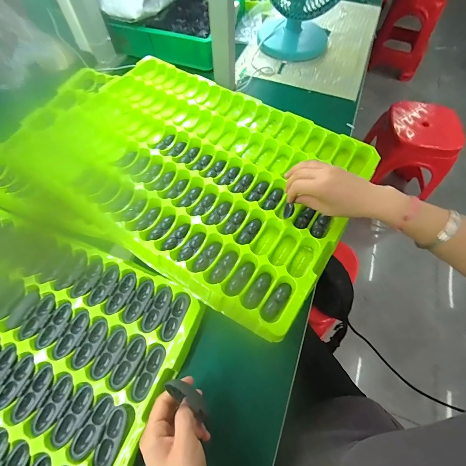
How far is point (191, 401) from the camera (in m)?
0.284
